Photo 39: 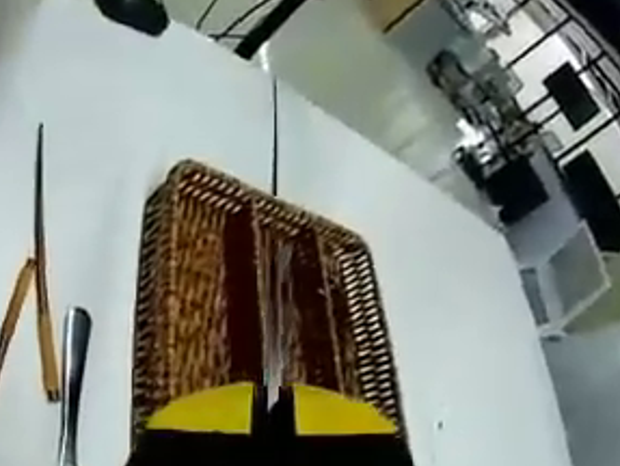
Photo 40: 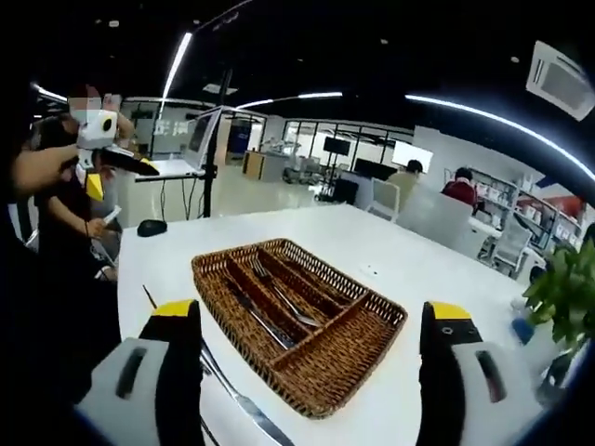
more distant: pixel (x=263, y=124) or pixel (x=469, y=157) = pixel (x=263, y=124)
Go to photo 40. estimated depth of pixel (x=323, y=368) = 0.22m
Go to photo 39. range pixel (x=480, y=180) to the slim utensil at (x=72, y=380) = 4.23m
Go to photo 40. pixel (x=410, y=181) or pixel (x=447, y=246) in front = pixel (x=447, y=246)
